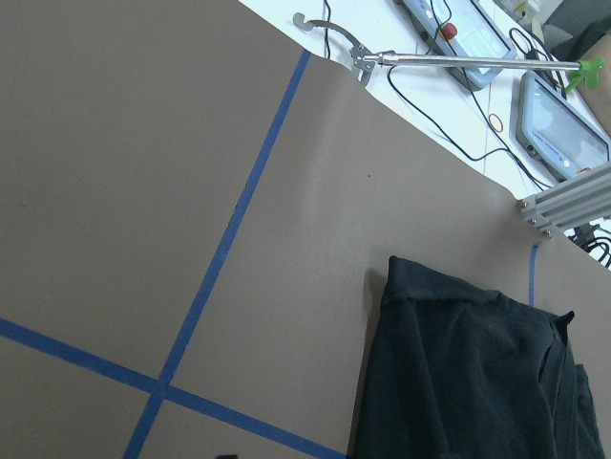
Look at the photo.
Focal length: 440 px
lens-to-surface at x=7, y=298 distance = 29.0 centimeters
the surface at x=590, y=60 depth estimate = 102.7 centimeters
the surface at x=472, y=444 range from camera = 43.3 centimeters
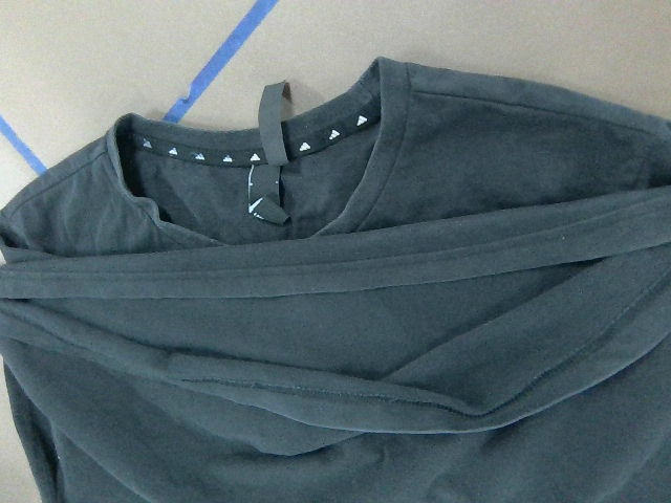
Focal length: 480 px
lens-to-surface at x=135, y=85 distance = 32.9 centimeters
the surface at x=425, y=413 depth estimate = 28.7 centimeters
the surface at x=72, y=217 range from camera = 35.9 centimeters
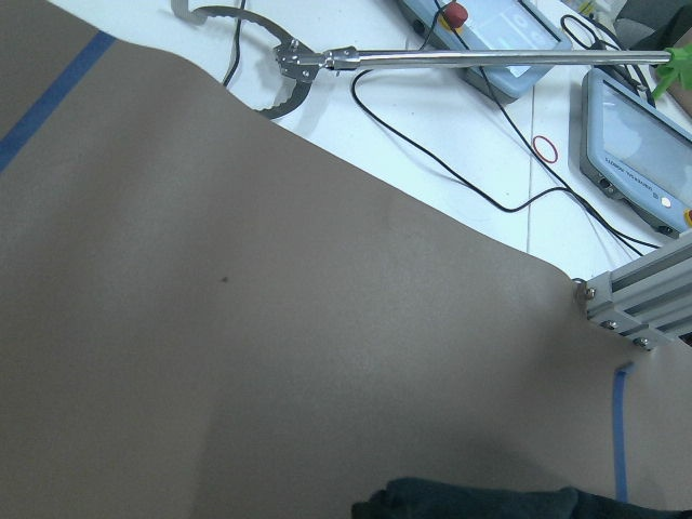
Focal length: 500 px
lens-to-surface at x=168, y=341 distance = 23.5 centimeters
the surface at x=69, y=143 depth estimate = 25.6 centimeters
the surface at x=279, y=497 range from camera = 22.5 centimeters
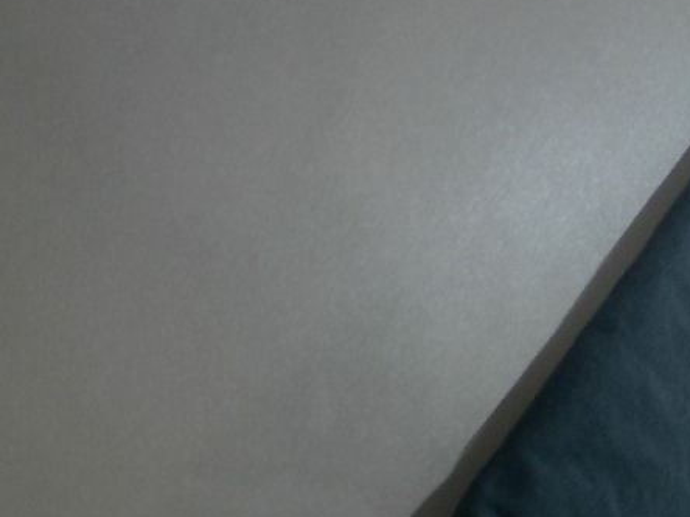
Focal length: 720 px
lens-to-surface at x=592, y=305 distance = 20.5 centimeters
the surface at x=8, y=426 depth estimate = 13.3 centimeters
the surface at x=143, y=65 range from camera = 14.6 centimeters
